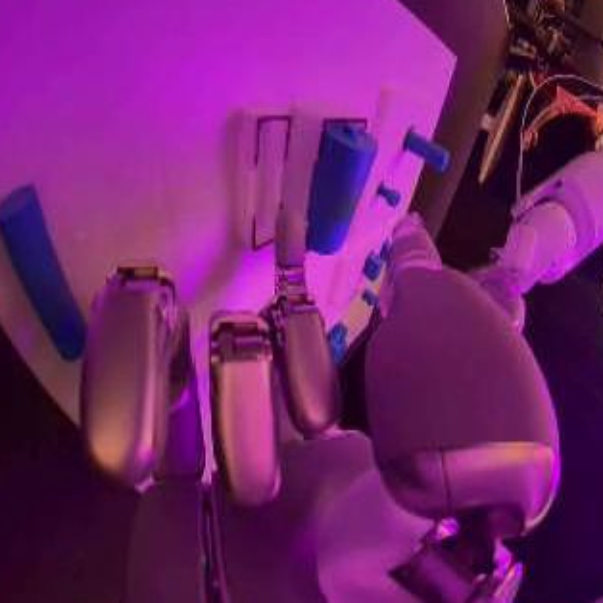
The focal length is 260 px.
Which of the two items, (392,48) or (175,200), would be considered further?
(392,48)

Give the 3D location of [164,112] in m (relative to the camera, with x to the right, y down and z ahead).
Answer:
(-0.051, -0.052, 0.077)

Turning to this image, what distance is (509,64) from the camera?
1.283ft

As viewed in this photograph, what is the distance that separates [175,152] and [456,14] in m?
0.29

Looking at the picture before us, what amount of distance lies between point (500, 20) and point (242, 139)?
53.0 centimetres

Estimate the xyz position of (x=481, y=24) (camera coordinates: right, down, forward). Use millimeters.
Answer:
(235, -310, 214)

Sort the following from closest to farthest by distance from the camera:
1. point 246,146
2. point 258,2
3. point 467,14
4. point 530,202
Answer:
point 258,2 → point 246,146 → point 467,14 → point 530,202

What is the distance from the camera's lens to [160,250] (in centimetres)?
10.4

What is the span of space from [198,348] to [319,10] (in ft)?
0.52

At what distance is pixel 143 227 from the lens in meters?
0.09

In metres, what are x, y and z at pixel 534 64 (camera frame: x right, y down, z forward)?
(0.527, -0.449, 0.334)

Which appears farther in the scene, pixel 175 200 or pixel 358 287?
pixel 358 287

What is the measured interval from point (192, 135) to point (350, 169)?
77mm

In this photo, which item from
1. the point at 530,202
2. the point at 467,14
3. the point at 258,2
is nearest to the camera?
the point at 258,2

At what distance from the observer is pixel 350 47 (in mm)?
115

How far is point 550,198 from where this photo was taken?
264 mm

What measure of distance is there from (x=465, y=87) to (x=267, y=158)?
1.199ft

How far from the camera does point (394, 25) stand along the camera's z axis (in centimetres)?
12.7

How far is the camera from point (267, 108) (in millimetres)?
106

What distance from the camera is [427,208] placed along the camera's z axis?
43.4 cm

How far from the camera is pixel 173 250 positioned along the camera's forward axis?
10.9 centimetres

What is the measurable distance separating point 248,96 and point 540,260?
1.254 ft

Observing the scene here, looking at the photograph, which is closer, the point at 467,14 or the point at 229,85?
the point at 229,85
